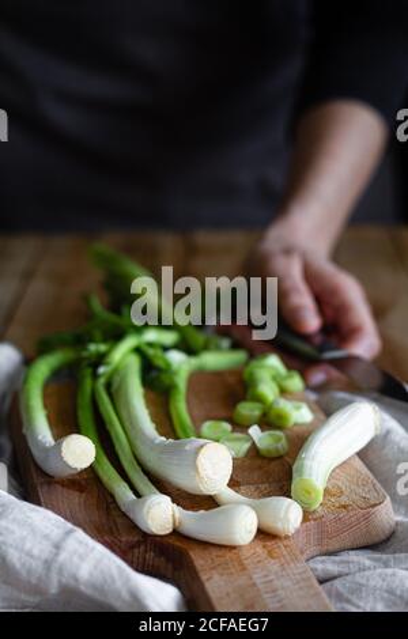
Can you tell how far the surface at (x=377, y=34) is from the camera? -> Approx. 143 cm.
Find the depth of the knife handle. -> Approx. 113 cm.
what depth is the surface at (x=261, y=93) at -> Approx. 157 cm.
